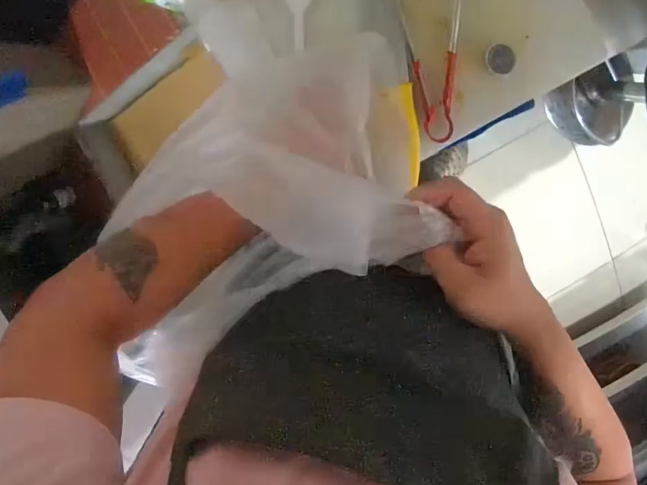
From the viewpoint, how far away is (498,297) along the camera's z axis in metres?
0.283

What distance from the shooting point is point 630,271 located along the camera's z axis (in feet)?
4.350

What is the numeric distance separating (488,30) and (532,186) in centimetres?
96.5

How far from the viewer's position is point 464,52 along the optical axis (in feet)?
1.450

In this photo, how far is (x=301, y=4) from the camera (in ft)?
1.453

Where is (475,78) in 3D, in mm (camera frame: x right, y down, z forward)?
(178, -192, 452)

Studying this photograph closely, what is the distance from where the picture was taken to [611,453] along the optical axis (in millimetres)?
285

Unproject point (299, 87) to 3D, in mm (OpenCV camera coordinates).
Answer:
(-22, -139, 366)

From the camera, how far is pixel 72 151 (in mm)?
1102

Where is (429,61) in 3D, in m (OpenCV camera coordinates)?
(0.123, -0.211, 0.457)

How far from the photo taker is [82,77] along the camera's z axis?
99.4 cm

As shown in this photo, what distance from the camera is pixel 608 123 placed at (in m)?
1.081

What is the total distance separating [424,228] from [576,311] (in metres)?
1.404

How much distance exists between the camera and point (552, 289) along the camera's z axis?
132.6 cm
